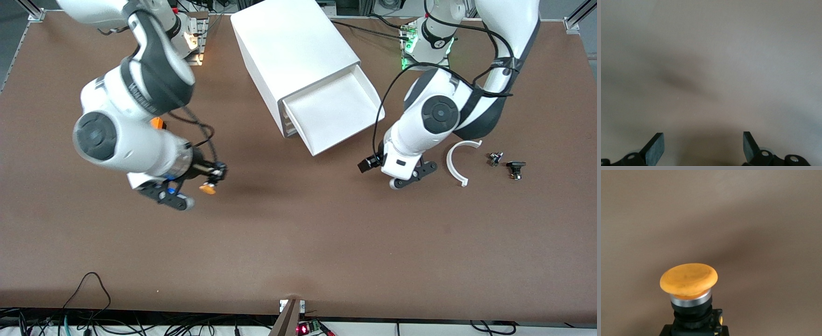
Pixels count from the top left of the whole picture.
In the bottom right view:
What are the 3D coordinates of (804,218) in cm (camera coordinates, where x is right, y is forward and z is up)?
(19.0, 39.9, 7.1)

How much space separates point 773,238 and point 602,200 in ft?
1.279

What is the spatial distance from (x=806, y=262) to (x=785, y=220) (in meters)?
0.109

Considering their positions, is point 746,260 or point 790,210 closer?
point 790,210

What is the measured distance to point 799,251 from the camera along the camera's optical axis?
419mm

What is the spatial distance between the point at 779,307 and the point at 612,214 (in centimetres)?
45.3

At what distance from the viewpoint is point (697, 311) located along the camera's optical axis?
13.0 centimetres

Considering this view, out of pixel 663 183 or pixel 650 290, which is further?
pixel 650 290

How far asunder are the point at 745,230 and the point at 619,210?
11.31 inches

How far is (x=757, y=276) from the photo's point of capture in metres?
0.446

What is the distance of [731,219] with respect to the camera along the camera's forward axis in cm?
41.8

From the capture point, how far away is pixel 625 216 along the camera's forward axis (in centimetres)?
44.4

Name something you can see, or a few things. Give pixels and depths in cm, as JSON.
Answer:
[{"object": "orange cap", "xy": [688, 280], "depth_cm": 12.8}]

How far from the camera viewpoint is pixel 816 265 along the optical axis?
42.3cm

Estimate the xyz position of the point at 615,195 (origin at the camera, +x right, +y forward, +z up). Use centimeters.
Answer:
(-21.4, 43.2, 12.8)

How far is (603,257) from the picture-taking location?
48.1 cm

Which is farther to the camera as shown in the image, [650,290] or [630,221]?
[650,290]

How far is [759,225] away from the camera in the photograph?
0.414 m
